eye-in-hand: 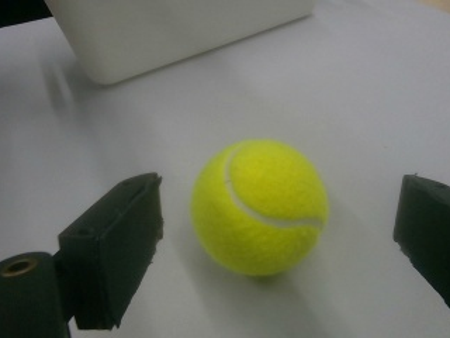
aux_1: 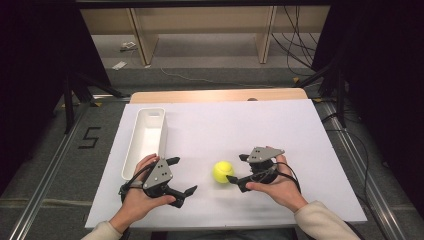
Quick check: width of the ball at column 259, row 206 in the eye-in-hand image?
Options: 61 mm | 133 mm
61 mm
